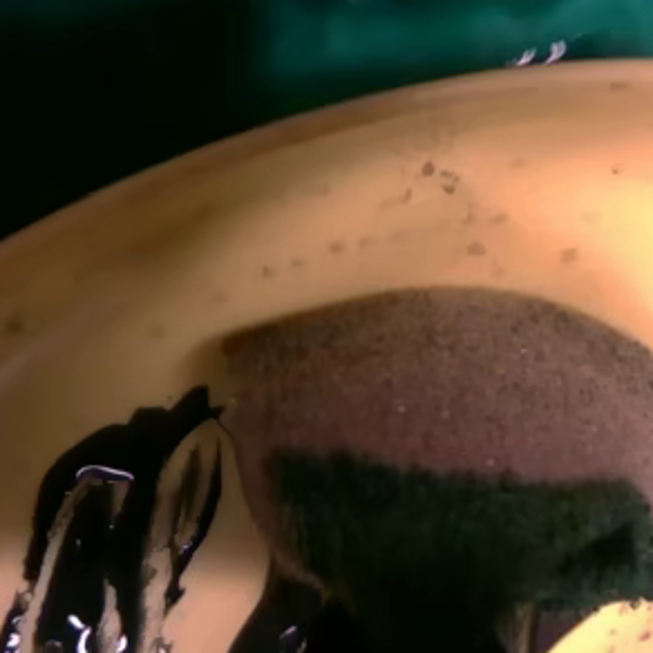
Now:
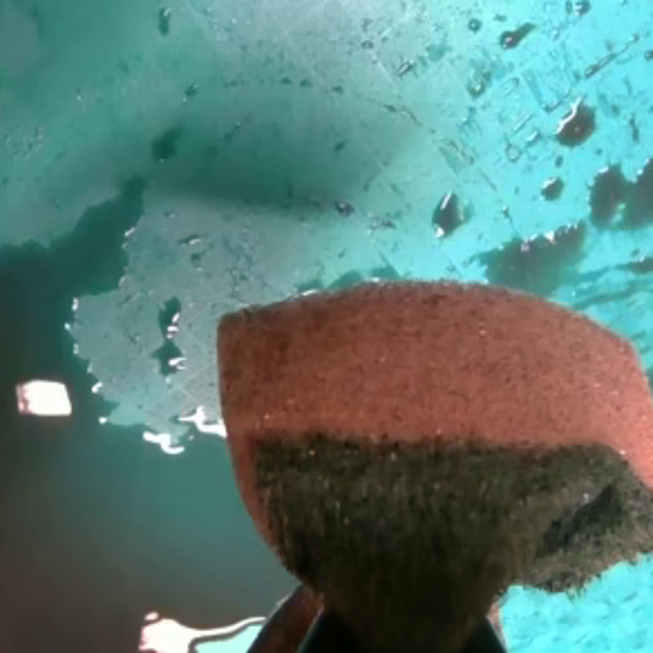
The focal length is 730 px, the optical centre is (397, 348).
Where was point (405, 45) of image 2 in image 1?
out of view
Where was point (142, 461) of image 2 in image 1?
out of view
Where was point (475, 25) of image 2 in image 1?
out of view
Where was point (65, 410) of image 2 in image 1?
out of view
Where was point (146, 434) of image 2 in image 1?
out of view
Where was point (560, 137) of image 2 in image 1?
out of view
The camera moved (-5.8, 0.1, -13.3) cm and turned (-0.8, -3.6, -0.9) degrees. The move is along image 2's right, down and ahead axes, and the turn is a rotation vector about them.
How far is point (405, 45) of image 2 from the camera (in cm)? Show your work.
Same point in image 1: out of view, so can't triangulate
Estimated depth ≈ 15.7 cm
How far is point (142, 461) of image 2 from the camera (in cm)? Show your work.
Same point in image 1: out of view, so can't triangulate
Estimated depth ≈ 19.7 cm
